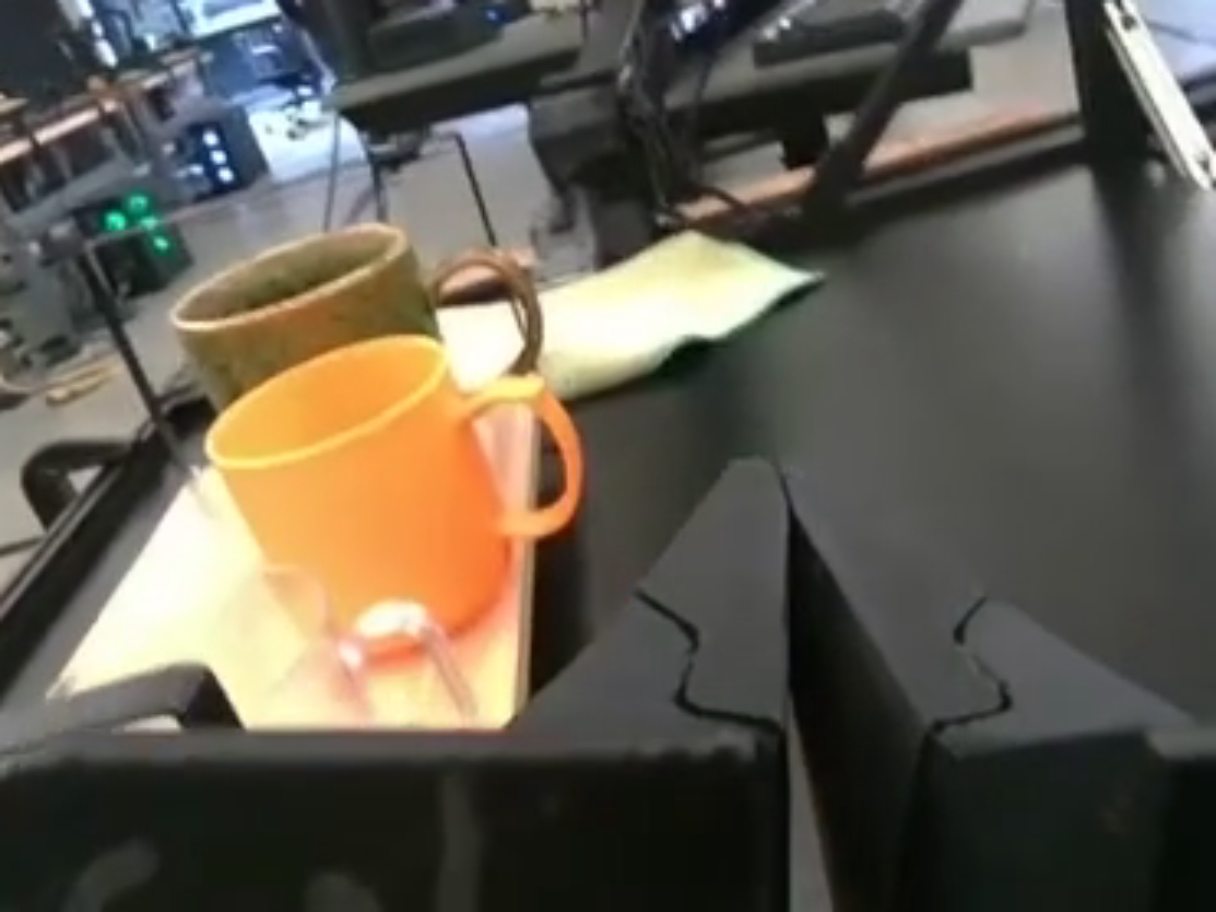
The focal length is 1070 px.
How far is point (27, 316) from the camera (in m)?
3.887
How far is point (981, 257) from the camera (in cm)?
62.0
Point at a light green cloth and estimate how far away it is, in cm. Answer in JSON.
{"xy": [680, 300], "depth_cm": 65.4}
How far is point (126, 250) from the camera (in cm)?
390.4
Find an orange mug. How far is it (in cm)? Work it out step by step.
Pixel: (342, 447)
Endpoints: (277, 563), (544, 384)
Size in pixels = √((544 - 277)² + (563 - 384)²) = 321 px
True size ≈ 10.1 cm
Distance = focal length × true size / size in pixels = 1070 × 10.1 / 321 = 33.7 cm
